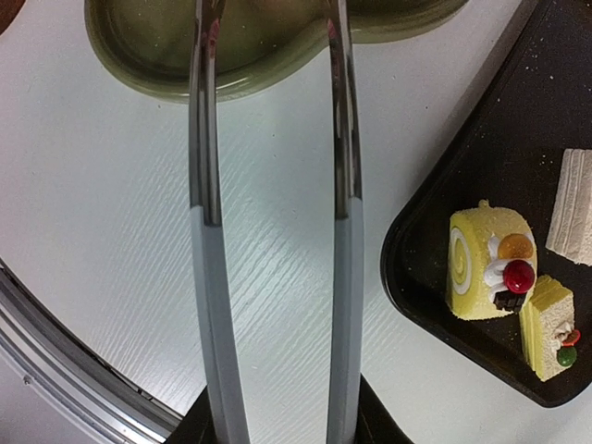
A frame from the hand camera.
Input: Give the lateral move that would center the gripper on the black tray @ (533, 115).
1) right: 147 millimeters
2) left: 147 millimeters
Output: 1)
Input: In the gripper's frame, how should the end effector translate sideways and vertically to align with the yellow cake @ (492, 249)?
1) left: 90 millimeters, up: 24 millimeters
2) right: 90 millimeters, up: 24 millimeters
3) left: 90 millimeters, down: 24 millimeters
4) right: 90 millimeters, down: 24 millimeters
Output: 2)
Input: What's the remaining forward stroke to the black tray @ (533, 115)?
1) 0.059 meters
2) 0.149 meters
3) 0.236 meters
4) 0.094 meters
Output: 4)
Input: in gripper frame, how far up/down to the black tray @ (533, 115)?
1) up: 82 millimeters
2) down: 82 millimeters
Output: 1)
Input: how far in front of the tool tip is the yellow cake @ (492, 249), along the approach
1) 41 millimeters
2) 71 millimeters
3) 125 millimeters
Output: 1)
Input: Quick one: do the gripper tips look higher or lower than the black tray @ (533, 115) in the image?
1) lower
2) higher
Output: 1)
